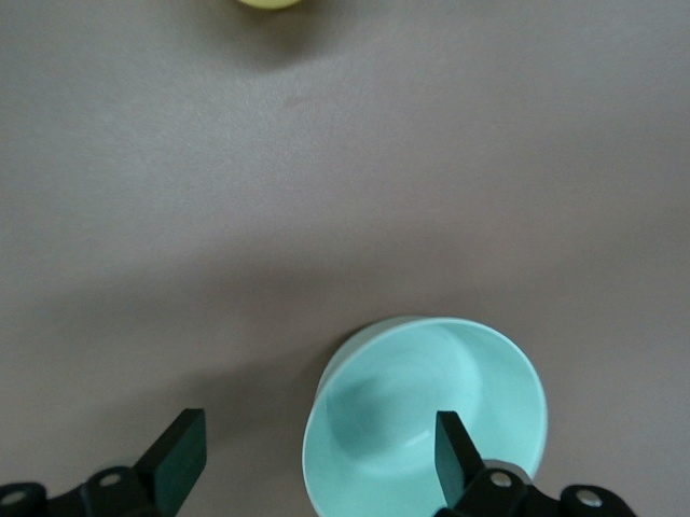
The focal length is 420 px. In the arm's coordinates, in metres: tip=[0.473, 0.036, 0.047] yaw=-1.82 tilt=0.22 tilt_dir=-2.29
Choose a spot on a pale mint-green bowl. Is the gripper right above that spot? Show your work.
Pale mint-green bowl: at (403, 371)
Where the gripper would land: (307, 361)
Offset right in the image ≈ 0.053 m
Offset up in the image ≈ -0.011 m
Image right, in the arm's axes = (cos(yaw), sin(yaw)) = (cos(-1.82), sin(-1.82)) = (-0.247, -0.969)
Image up, in the arm's axes = (-sin(yaw), cos(yaw)) = (0.969, -0.247)
Move = offset right × image right + offset up × image up = 0.053 × (-0.247, -0.969) + (-0.011) × (0.969, -0.247) = (-0.024, -0.049) m
Goal = tip + move = (0.473, 0.036) + (-0.024, -0.049) = (0.449, -0.013) m
Distance to move = √((-0.024)² + (-0.049)²) = 0.055 m
Lined up (within 0.02 m)? 0.055 ≥ 0.02, so no
